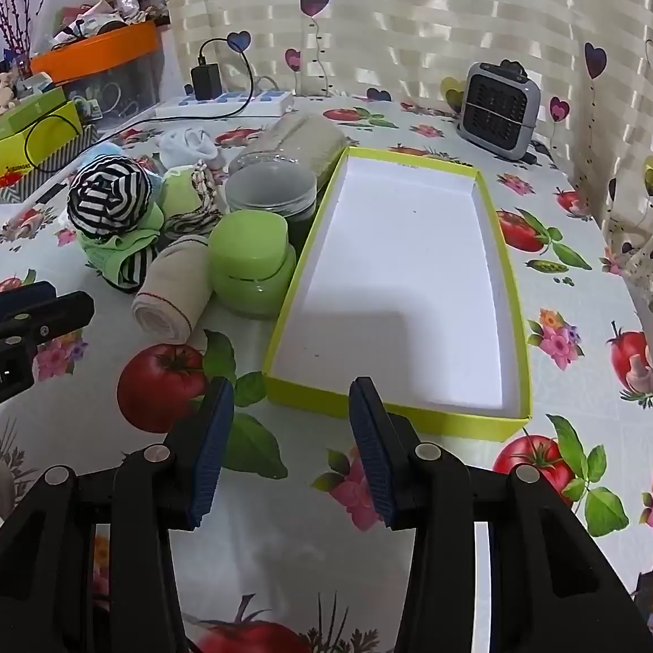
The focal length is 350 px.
Give me the range from the camera to the white power strip. Roughly is fine. -> The depth is 503 mm.
Give me the range from the camera to the white cloth at 173,296. Roughly is fine. -> The depth is 206 mm.
Length of the white cloth at 173,296? Roughly is fine. -> Approximately 79 mm.
